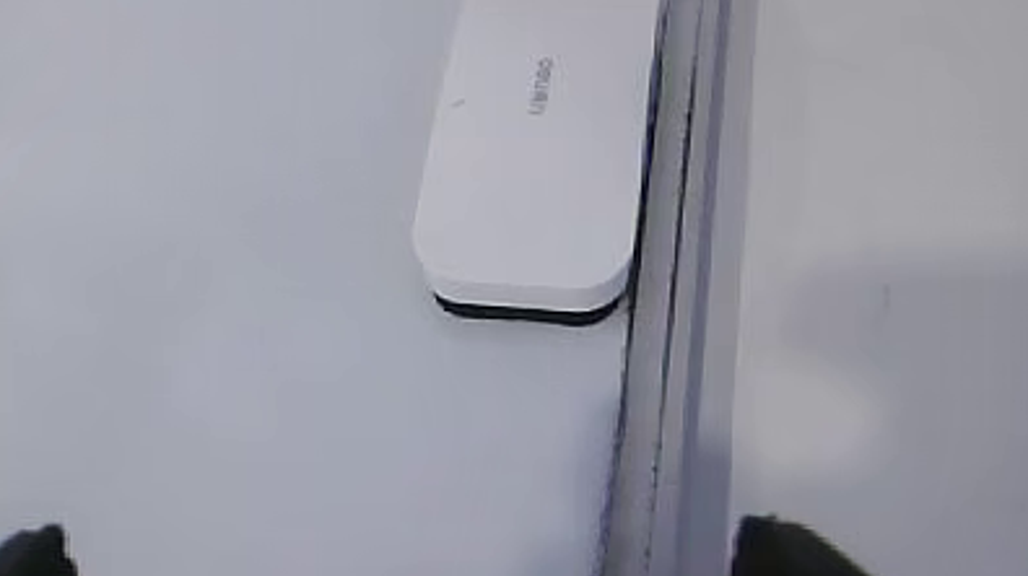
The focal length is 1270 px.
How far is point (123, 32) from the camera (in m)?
0.460
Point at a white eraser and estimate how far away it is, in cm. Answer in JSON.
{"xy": [525, 219], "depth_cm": 36.5}
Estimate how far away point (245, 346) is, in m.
0.367
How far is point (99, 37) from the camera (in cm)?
46.0
